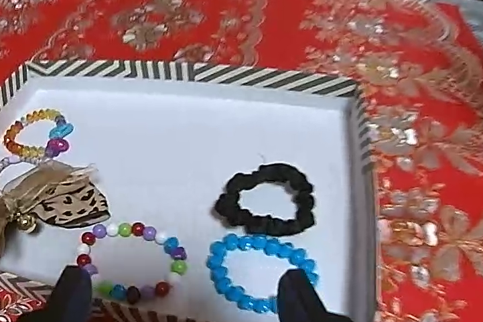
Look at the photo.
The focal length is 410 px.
Q: After a 90-degree counterclockwise rotation of the image, is the leopard-print bow positioned below or above the black scrunchie?
A: below
Q: Want the leopard-print bow farther from the image centre? Push it from which side, left or right?
A: right
